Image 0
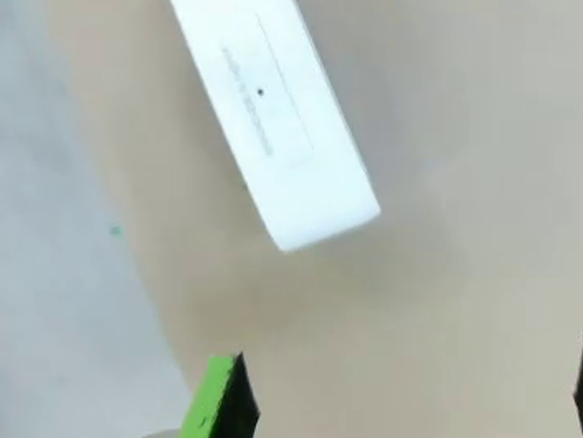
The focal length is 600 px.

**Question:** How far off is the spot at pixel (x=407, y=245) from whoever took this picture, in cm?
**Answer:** ~32.3 cm.

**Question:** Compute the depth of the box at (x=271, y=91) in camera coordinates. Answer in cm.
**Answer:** ~24.2 cm.

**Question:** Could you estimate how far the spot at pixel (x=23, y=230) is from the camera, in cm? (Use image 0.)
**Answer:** ~126.7 cm.

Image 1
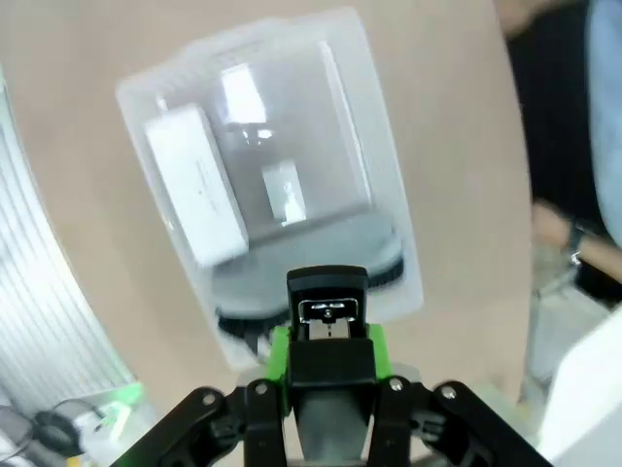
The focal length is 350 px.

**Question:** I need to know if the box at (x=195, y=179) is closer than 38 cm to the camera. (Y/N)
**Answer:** Y.

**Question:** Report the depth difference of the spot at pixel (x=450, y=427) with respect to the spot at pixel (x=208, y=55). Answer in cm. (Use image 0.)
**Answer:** ~10.1 cm.

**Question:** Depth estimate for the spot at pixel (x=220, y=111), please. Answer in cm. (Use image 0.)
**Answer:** ~24.6 cm.

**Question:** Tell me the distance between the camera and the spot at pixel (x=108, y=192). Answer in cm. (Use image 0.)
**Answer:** ~32.8 cm.

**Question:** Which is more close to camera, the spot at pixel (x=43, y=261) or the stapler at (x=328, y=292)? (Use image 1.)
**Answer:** The stapler at (x=328, y=292).

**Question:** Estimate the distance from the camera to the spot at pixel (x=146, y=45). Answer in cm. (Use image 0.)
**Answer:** ~31.2 cm.

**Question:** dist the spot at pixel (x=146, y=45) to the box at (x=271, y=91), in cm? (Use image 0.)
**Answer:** ~10.9 cm.

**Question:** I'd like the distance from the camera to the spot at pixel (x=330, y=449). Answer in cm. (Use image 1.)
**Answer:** ~12.4 cm.

